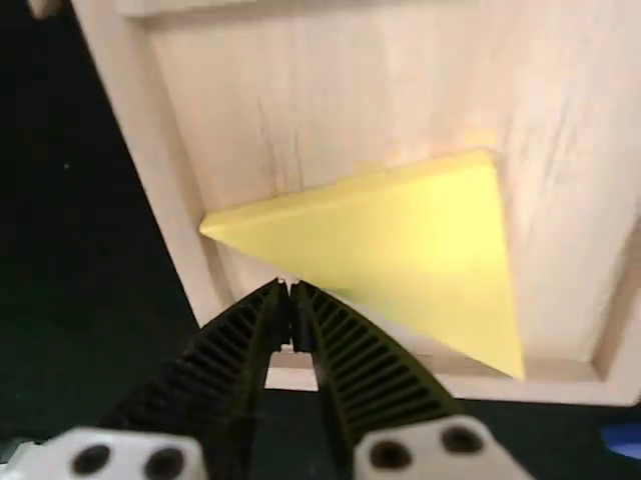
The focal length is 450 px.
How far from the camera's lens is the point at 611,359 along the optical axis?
0.122 meters

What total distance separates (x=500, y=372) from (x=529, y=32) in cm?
9.4

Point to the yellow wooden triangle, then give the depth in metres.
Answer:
(401,240), 0.110 metres

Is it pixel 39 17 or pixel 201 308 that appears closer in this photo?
pixel 39 17

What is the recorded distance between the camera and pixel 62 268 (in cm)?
13.7

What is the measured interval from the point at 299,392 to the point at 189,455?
88 millimetres

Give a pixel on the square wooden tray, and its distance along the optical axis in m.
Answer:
(165, 170), 0.109 m

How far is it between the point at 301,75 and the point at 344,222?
0.115 ft

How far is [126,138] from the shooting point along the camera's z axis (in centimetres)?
10.5

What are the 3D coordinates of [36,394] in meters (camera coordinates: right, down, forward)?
(-0.125, 0.065, 0.191)

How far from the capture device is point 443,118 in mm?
95

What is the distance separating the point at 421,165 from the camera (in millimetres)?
102

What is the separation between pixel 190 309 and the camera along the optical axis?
5.54 inches

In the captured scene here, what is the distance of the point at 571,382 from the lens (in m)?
0.128

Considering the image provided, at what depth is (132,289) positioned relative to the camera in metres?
0.138

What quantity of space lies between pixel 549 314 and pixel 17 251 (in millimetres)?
154

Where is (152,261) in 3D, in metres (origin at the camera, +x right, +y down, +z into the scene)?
(-0.051, 0.006, 0.130)

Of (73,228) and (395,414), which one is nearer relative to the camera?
(395,414)

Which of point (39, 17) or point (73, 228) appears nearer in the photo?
point (39, 17)
